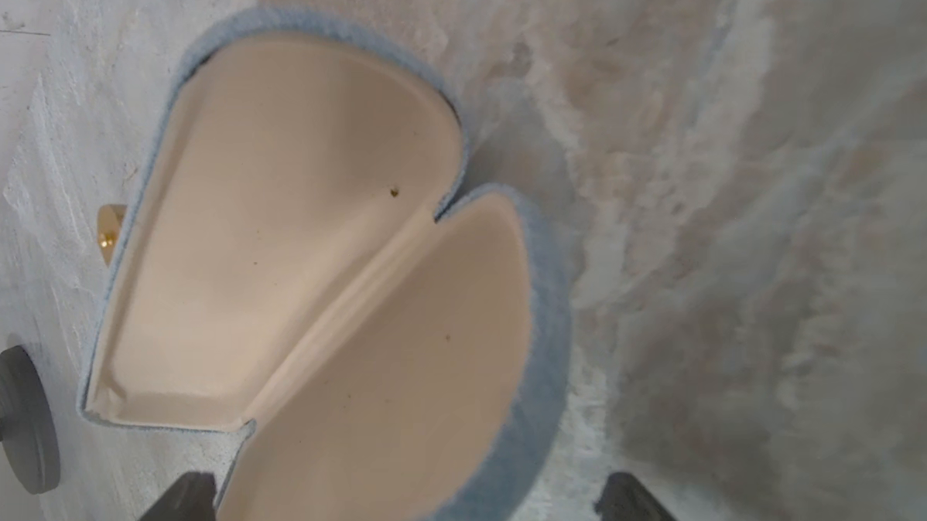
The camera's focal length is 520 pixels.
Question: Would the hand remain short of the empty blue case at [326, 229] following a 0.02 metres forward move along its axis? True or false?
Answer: true

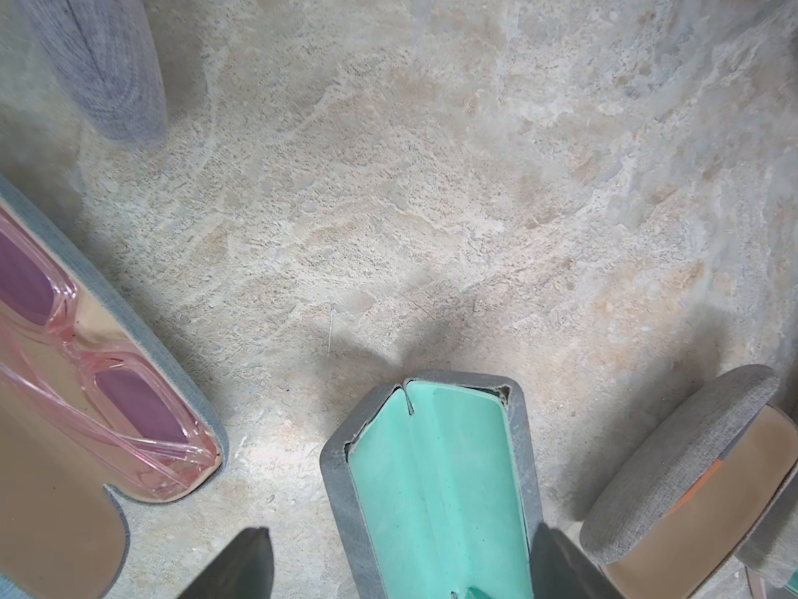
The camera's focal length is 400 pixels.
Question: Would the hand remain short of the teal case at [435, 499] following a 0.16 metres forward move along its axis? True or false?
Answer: false

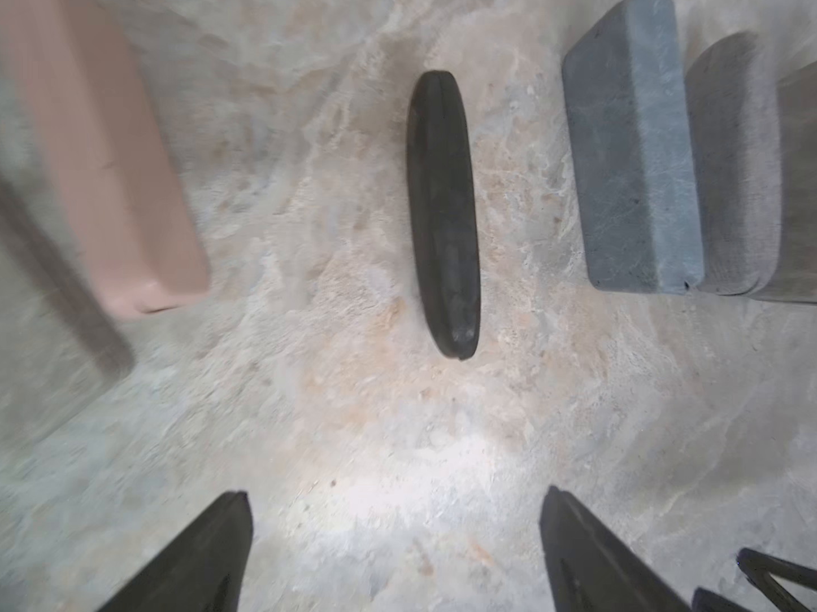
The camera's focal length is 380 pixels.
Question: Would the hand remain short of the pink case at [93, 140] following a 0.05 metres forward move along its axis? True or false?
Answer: true

